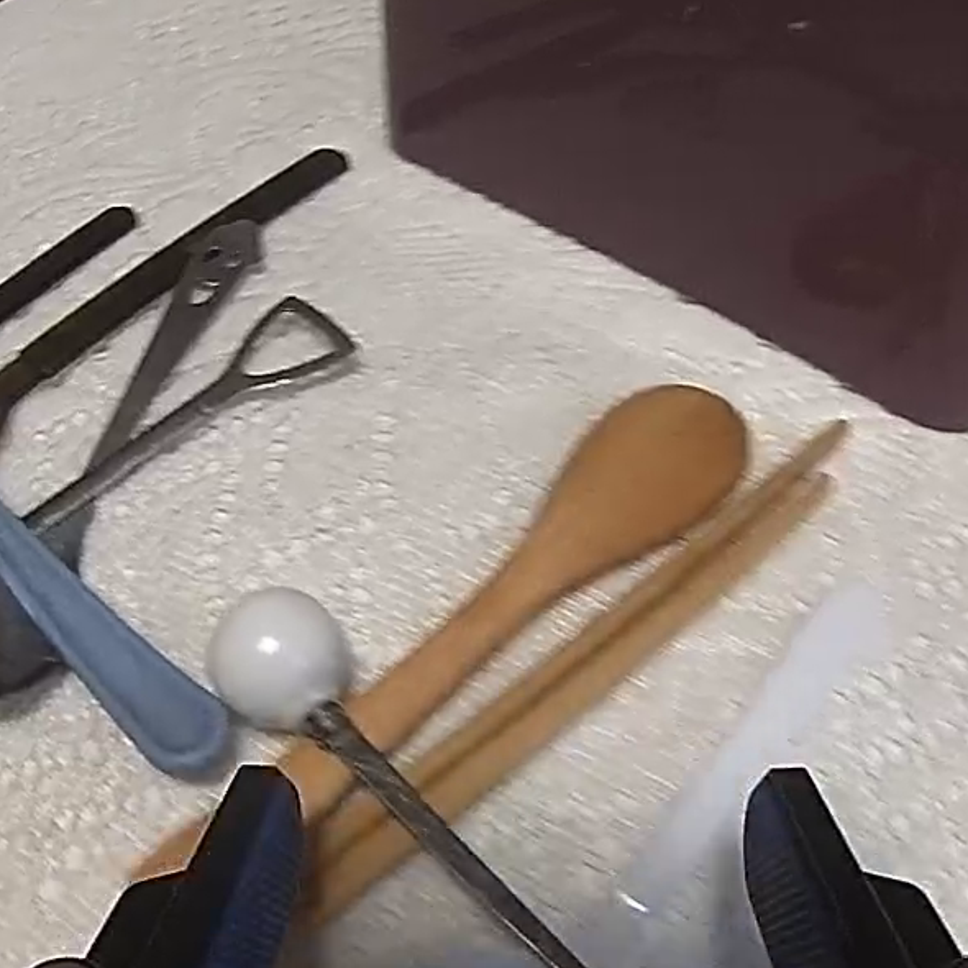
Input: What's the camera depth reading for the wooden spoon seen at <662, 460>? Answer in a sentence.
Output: Along the camera's viewing axis, the wooden spoon seen at <662, 460> is 18.8 cm out.
